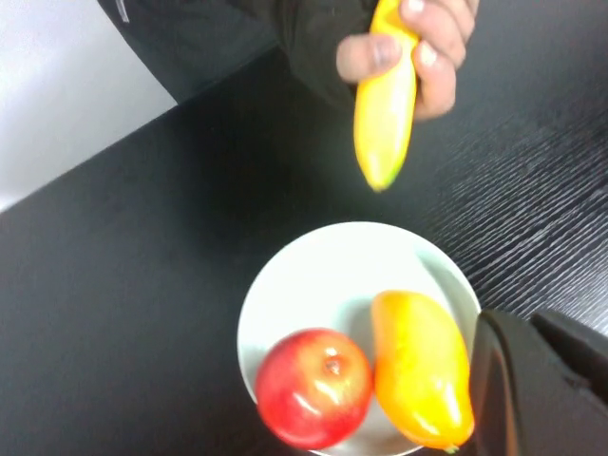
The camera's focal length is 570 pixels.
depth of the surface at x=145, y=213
around 56 centimetres
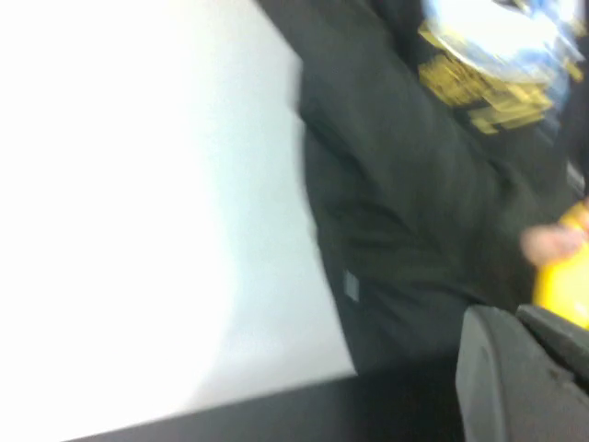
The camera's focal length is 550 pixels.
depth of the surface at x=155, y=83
around 74 centimetres
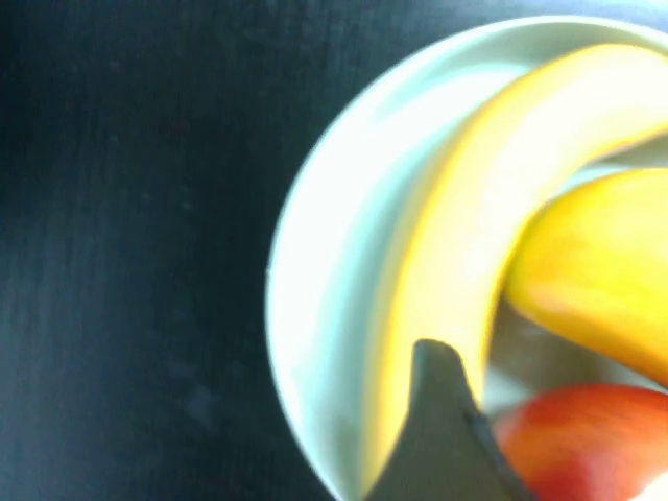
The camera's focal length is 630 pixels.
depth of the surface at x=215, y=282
around 23 centimetres
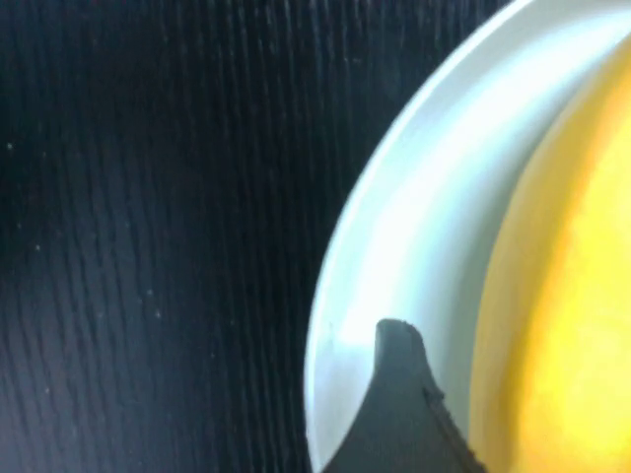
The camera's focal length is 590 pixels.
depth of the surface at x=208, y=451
around 17 centimetres
